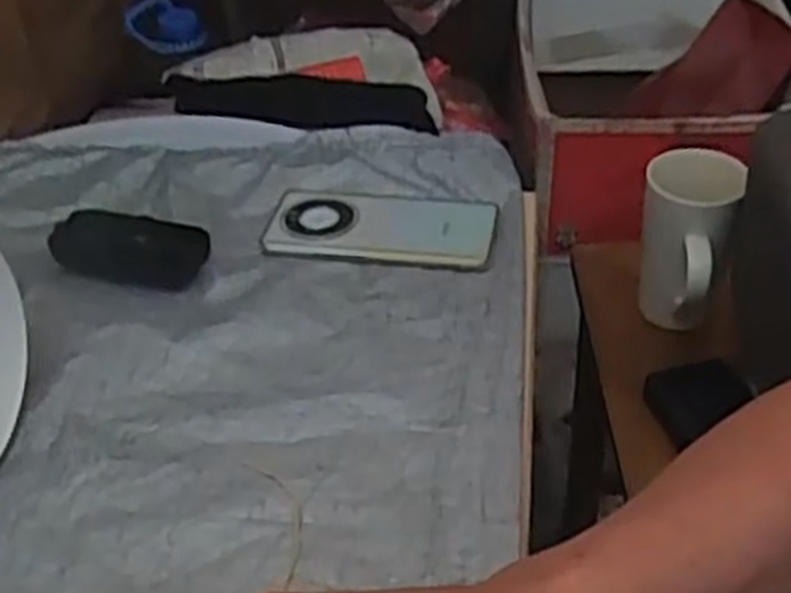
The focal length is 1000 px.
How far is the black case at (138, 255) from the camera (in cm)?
69.0
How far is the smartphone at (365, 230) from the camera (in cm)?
72.0
